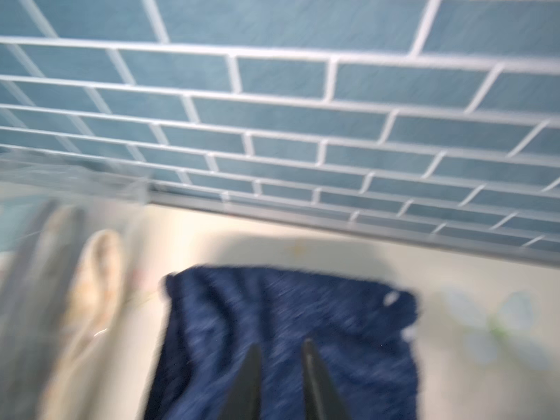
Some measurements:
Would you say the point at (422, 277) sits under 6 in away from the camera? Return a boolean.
false
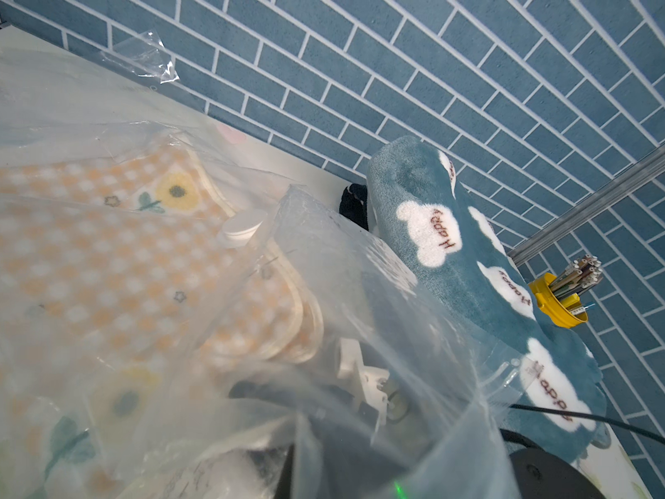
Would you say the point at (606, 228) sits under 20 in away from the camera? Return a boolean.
false
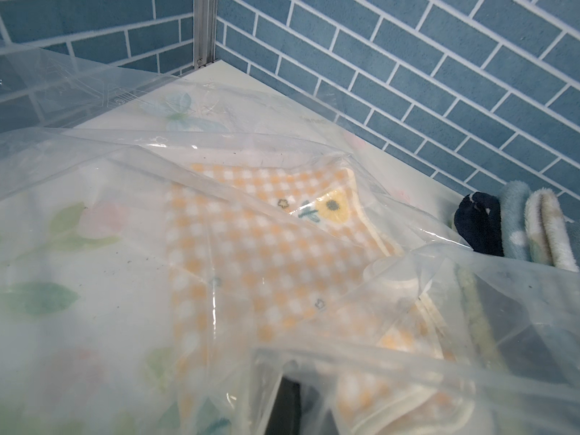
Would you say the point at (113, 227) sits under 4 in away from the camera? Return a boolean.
false
